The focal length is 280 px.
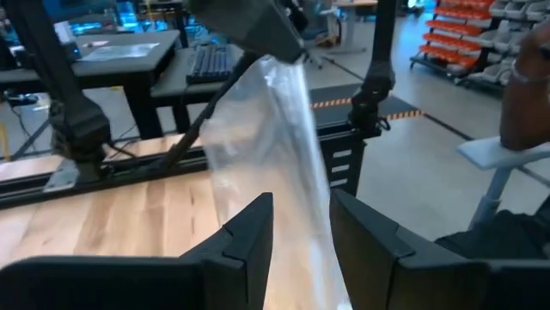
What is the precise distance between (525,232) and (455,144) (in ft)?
6.497

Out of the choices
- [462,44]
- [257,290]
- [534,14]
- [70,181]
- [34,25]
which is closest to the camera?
[257,290]

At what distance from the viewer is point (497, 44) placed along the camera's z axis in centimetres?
309.2

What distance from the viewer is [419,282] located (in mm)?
51

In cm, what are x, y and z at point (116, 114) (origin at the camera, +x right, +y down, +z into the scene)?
(-157.7, -41.8, 271.0)

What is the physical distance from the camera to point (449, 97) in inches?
122.45

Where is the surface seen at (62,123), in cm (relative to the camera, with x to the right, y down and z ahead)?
(-35.6, -5.6, 45.6)

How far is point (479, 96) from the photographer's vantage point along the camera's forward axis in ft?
10.293

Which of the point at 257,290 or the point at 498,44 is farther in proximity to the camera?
the point at 498,44

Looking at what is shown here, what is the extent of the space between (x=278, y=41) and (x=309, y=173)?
8.4 cm

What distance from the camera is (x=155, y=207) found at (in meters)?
0.504

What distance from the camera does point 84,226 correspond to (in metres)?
0.468

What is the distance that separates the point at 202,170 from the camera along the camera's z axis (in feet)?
1.952

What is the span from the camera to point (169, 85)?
87.9 cm

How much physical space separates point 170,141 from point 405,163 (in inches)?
72.79

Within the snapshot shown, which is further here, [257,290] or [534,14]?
[534,14]

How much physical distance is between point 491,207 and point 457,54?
347.6 centimetres
